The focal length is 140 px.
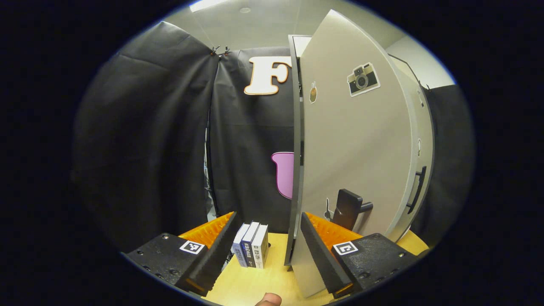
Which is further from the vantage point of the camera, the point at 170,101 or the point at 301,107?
the point at 170,101

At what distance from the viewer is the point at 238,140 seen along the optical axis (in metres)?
0.675

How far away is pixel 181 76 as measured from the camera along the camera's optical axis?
0.403m

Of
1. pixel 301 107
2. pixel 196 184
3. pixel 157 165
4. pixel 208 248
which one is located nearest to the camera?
pixel 208 248

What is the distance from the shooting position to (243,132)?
671 mm

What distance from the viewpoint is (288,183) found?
67.2cm

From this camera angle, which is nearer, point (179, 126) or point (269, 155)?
point (179, 126)

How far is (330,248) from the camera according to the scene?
0.227 ft

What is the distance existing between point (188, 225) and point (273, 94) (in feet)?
2.951

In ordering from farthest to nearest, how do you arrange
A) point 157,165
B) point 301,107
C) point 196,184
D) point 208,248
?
1. point 196,184
2. point 157,165
3. point 301,107
4. point 208,248

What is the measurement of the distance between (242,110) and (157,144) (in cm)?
45.1

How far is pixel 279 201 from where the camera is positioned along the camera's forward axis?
2.318ft

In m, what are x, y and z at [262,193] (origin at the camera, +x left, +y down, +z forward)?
(0.046, 0.233, 0.707)

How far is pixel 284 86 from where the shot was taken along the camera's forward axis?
1.996ft

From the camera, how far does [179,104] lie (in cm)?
44.4

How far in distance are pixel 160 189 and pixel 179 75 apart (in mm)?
559

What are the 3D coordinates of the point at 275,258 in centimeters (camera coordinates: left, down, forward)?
(-2.2, 61.7, 52.0)

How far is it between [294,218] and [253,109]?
1.907 ft

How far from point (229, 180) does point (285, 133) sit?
15.79 inches

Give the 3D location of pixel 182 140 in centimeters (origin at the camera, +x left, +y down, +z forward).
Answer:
(38.8, -7.3, 50.6)

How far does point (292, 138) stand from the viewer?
0.645 meters

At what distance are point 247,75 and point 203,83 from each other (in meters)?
0.239

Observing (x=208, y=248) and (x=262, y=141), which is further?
(x=262, y=141)
